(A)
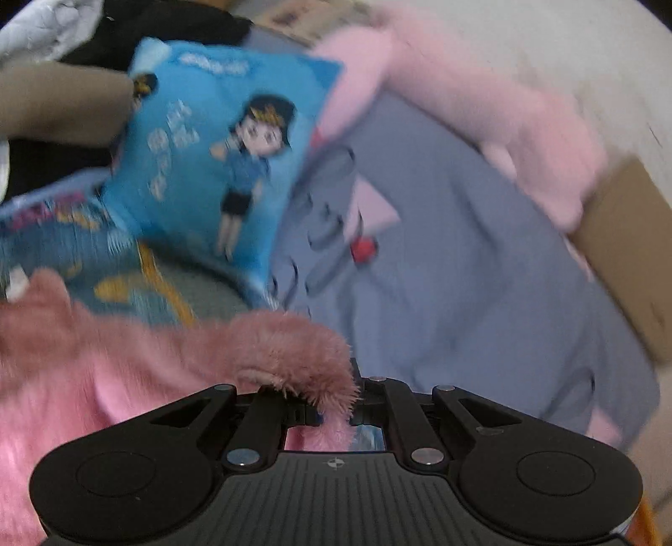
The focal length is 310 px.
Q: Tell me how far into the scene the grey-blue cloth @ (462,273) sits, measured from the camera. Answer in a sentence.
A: Looking through the camera, the grey-blue cloth @ (462,273) is about 472 mm away.
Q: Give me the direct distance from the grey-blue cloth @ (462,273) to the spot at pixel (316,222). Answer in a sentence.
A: The distance of the grey-blue cloth @ (462,273) from the spot at pixel (316,222) is about 271 mm.
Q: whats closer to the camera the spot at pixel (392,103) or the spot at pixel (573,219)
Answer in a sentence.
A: Measured from the camera, the closer of the spot at pixel (392,103) and the spot at pixel (573,219) is the spot at pixel (573,219).
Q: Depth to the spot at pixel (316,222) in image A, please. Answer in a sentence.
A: The camera is separated from the spot at pixel (316,222) in image A by 564 mm.
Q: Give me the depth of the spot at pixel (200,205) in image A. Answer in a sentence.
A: The distance between the camera and the spot at pixel (200,205) in image A comes out to 449 mm.
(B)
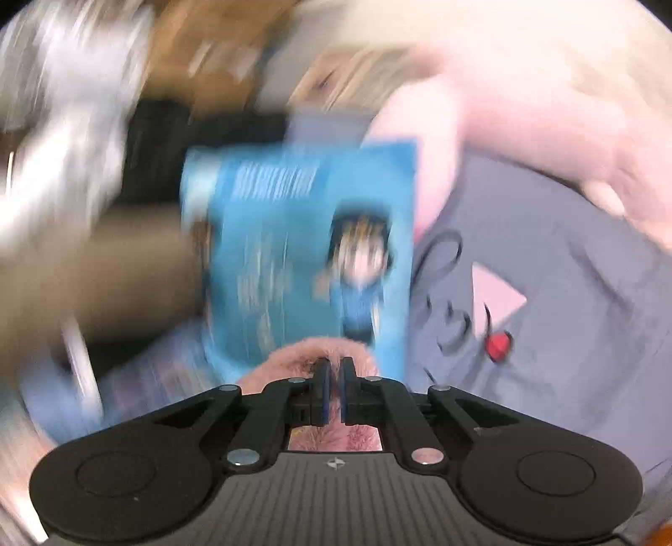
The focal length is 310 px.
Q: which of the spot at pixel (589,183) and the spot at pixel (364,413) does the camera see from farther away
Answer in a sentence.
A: When the spot at pixel (589,183) and the spot at pixel (364,413) are compared by camera distance, the farther is the spot at pixel (589,183).
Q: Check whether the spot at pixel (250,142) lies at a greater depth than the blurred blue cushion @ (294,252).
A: Yes.
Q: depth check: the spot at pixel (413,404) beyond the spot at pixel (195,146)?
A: No.
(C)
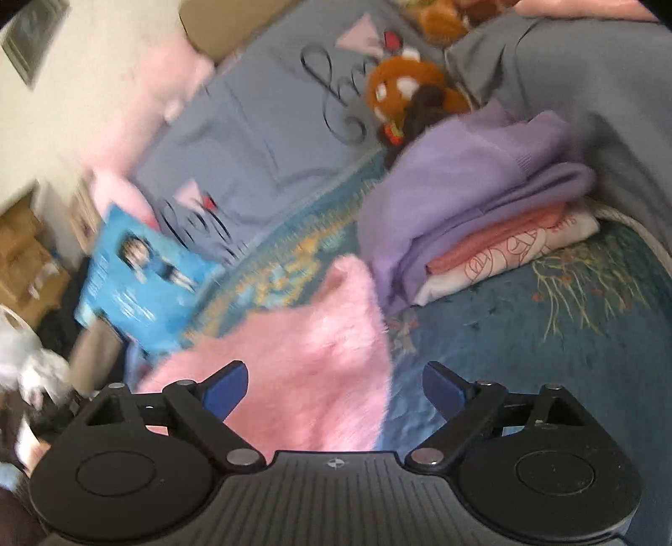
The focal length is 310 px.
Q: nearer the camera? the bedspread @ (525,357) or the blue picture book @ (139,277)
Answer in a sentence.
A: Of the two, the bedspread @ (525,357) and the blue picture book @ (139,277), the one nearest the camera is the bedspread.
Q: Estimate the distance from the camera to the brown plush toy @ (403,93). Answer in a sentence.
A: Measured from the camera, the brown plush toy @ (403,93) is 388 mm away.
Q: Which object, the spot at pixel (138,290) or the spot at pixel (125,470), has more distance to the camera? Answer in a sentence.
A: Of the pair the spot at pixel (138,290) and the spot at pixel (125,470), the one farther out is the spot at pixel (138,290).
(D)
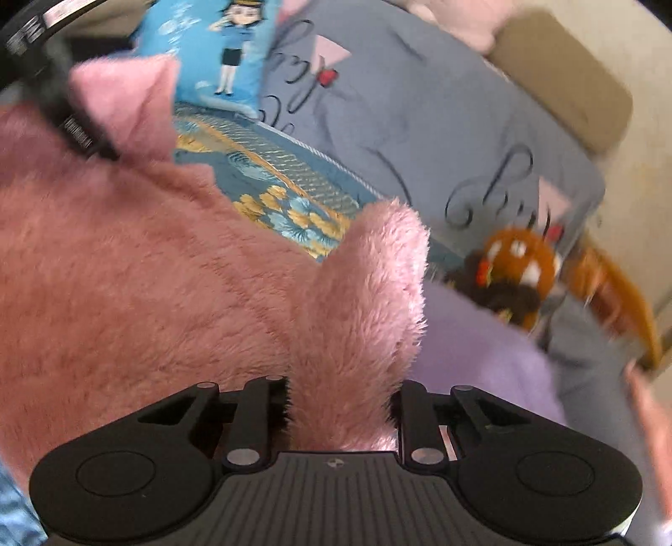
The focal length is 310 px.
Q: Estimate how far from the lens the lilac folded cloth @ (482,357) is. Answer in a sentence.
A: In camera coordinates, the lilac folded cloth @ (482,357) has a depth of 255 mm.
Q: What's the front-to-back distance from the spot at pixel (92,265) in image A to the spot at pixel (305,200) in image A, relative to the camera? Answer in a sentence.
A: Compared with the spot at pixel (92,265) in image A, the spot at pixel (305,200) in image A is farther from the lens by 190 mm.
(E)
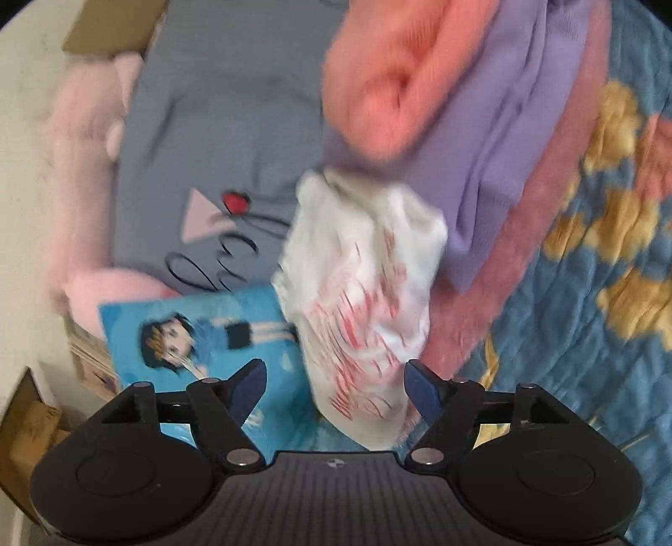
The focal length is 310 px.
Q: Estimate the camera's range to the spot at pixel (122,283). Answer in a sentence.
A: The camera sees the spot at pixel (122,283) at a depth of 479 mm.
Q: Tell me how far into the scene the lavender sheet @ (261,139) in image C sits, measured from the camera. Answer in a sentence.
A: In camera coordinates, the lavender sheet @ (261,139) in image C has a depth of 606 mm.
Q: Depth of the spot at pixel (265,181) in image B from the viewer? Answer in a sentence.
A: The camera sees the spot at pixel (265,181) in image B at a depth of 489 mm.
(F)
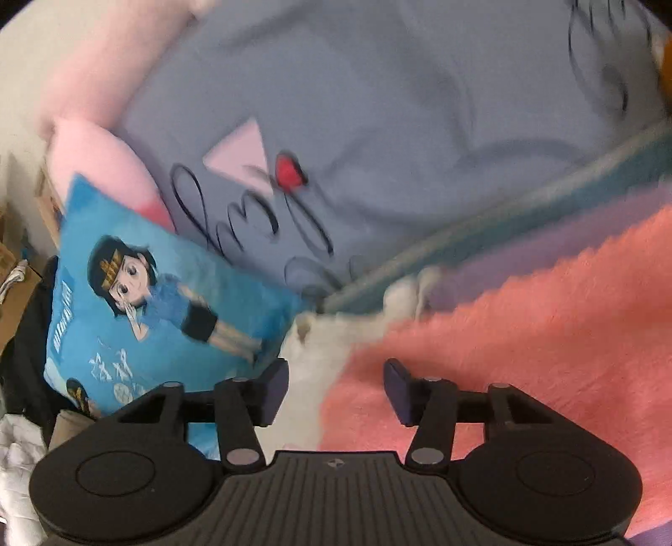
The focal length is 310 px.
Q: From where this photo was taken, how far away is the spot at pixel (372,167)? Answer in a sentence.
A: The depth at the spot at pixel (372,167) is 331 mm.
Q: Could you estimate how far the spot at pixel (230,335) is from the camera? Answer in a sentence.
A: The range from the camera to the spot at pixel (230,335) is 375 mm.
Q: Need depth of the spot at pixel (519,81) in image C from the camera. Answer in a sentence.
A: The picture puts the spot at pixel (519,81) in image C at a depth of 215 mm.
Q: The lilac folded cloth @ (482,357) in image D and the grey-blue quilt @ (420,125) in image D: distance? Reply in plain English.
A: Straight-line distance, the lilac folded cloth @ (482,357) in image D to the grey-blue quilt @ (420,125) in image D: 474 mm.
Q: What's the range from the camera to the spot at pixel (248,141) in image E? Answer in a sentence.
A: In camera coordinates, the spot at pixel (248,141) in image E has a depth of 430 mm.
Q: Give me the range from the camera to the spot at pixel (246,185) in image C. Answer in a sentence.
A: In camera coordinates, the spot at pixel (246,185) in image C has a depth of 670 mm.
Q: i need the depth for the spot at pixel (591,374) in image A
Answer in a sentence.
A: The picture puts the spot at pixel (591,374) in image A at a depth of 384 mm.
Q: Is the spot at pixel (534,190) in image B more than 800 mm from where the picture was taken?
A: No.
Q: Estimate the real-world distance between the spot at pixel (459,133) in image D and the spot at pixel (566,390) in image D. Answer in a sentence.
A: In the real scene, the spot at pixel (459,133) in image D and the spot at pixel (566,390) in image D are separated by 484 mm, point to point.
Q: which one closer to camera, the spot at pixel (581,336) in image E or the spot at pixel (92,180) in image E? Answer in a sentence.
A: Depth-wise, of the spot at pixel (581,336) in image E and the spot at pixel (92,180) in image E, the nearer is the spot at pixel (581,336) in image E.
